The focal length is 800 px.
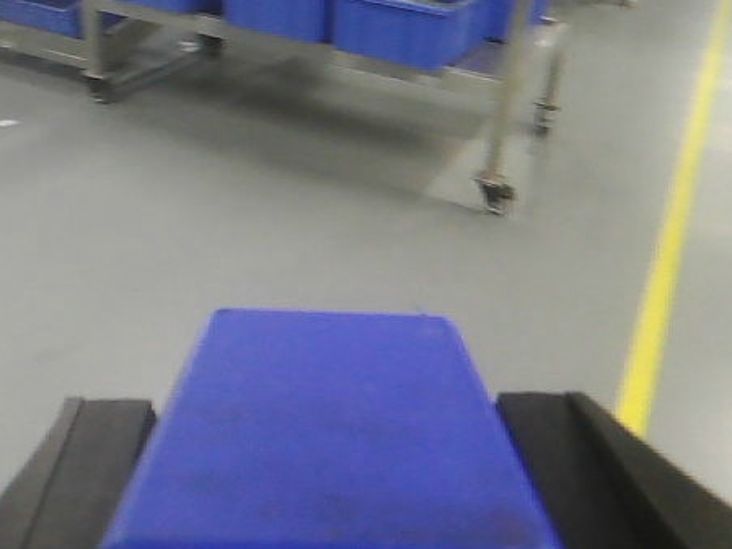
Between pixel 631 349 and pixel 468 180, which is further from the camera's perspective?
pixel 468 180

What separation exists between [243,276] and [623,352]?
872mm

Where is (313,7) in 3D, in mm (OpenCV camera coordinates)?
(-144, -744, 2199)

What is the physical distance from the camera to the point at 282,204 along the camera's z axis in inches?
87.82

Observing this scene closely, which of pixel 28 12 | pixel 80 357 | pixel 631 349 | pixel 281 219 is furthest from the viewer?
pixel 28 12

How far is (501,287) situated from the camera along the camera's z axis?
195.3 centimetres

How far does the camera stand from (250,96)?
2.863m

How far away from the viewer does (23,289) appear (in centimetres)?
181.7

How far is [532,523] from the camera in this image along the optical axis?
8.2 cm

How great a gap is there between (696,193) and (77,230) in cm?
177.1

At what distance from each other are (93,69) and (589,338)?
6.257ft

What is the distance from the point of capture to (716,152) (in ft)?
8.883

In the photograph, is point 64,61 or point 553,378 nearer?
point 553,378

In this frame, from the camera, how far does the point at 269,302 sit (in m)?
1.850

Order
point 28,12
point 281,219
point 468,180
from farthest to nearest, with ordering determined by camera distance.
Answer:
point 28,12 → point 468,180 → point 281,219

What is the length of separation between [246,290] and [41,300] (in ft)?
1.506

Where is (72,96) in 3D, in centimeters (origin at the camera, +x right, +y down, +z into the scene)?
(-102.2, -62.0, 273.8)

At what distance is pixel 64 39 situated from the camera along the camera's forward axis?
2757mm

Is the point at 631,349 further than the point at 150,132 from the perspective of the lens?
No

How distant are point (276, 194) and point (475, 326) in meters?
0.763

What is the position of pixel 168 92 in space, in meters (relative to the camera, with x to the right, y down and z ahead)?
(-0.708, -0.656, 2.831)

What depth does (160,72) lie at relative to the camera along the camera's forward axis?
117.80 inches

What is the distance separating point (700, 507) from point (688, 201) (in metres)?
2.492
